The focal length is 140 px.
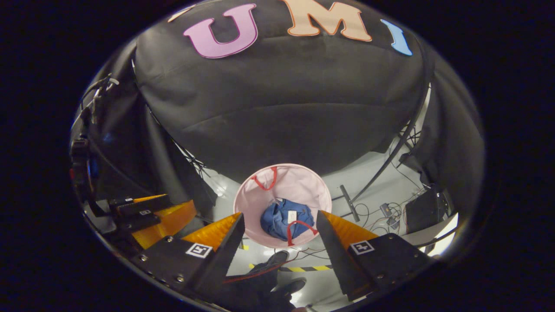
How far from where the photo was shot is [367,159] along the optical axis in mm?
1027

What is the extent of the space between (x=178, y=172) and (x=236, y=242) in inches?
28.32

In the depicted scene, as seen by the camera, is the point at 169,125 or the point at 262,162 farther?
the point at 262,162

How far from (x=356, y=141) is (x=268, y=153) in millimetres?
498

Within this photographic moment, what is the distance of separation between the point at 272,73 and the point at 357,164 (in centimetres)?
99.1

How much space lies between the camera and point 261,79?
434 mm

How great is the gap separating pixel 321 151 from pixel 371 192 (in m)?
0.612

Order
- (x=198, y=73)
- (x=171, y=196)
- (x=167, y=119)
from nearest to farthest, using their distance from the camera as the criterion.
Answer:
(x=198, y=73) → (x=167, y=119) → (x=171, y=196)

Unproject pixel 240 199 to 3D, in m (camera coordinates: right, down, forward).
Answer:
(-0.148, 0.178, 0.501)

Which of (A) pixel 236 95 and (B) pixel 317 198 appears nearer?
(A) pixel 236 95

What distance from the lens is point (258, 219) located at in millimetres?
584

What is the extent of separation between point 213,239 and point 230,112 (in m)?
0.545

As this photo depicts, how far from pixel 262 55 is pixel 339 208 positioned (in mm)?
1077

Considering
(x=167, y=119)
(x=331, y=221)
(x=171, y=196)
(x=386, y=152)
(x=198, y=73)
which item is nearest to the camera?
(x=331, y=221)

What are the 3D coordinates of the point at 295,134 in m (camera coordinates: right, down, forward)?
(0.078, -0.129, 0.624)

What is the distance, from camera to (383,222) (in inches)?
27.64

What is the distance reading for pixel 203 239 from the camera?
8.0cm

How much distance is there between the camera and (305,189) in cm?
61.6

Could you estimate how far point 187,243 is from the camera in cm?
6.4

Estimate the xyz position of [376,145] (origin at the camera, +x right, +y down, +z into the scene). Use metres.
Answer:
(0.665, -0.105, 0.770)

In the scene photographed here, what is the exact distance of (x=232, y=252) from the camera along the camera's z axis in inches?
3.56

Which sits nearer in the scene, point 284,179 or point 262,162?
point 284,179

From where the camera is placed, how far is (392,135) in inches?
28.78
